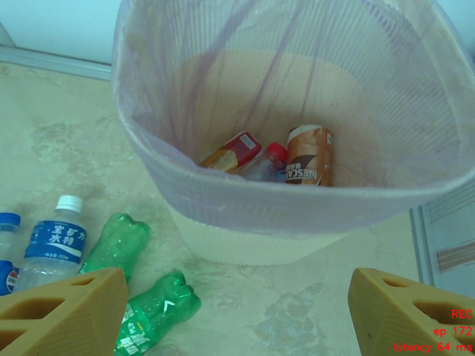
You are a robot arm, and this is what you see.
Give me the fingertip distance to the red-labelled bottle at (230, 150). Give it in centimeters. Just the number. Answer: 35.2
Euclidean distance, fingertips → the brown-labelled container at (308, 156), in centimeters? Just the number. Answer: 30.8
